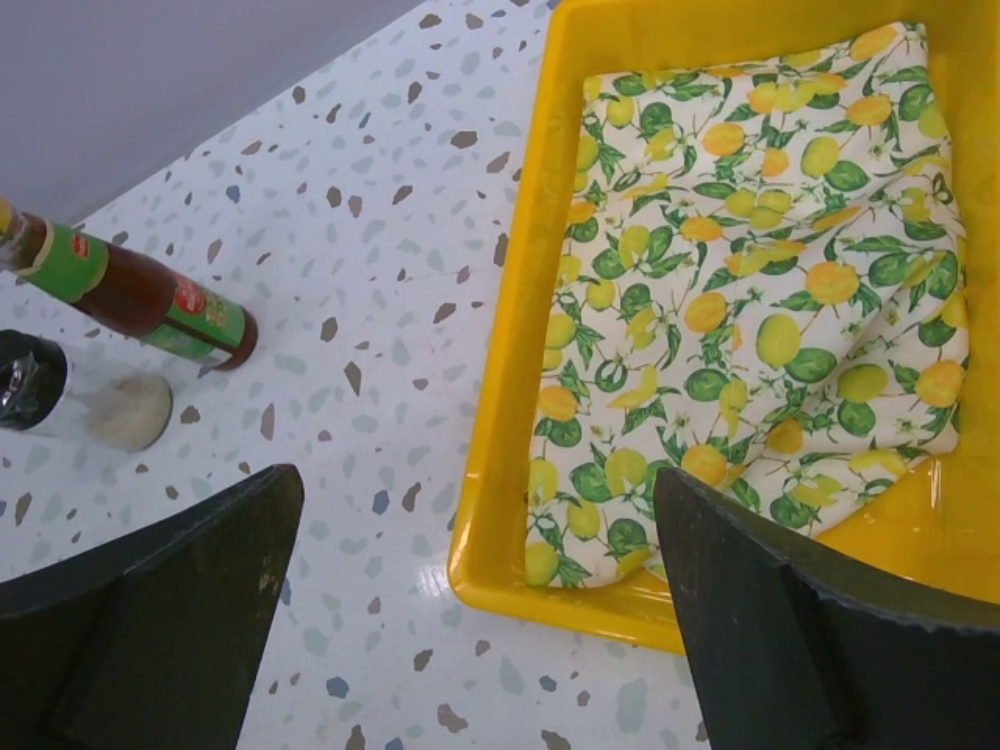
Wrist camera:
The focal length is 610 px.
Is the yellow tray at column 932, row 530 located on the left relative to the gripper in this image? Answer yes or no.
no
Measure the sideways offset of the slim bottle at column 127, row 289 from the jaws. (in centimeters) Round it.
22 cm left
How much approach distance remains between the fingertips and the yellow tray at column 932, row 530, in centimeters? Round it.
6 cm
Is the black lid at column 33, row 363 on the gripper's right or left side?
left
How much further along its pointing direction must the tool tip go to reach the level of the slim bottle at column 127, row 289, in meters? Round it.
0.20 m
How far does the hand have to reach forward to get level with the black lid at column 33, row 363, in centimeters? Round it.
18 cm
